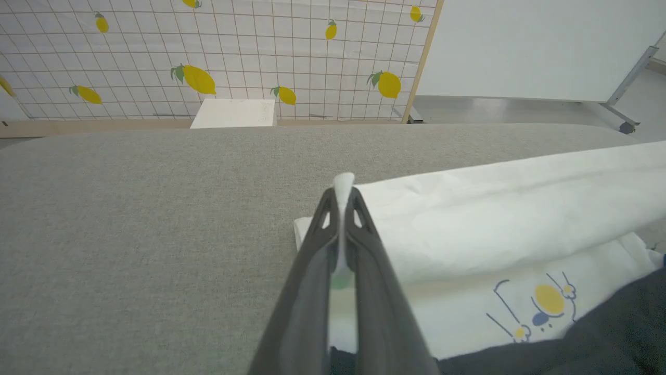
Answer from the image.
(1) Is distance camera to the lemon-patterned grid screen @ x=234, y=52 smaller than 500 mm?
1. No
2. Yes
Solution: 1
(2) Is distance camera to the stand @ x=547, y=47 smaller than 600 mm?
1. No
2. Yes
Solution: 1
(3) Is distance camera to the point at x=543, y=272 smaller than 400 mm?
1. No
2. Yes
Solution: 2
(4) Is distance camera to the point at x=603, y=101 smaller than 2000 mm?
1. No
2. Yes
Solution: 2
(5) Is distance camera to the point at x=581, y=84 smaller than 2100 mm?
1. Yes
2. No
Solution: 1
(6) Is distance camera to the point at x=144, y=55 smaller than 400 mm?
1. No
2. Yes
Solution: 1
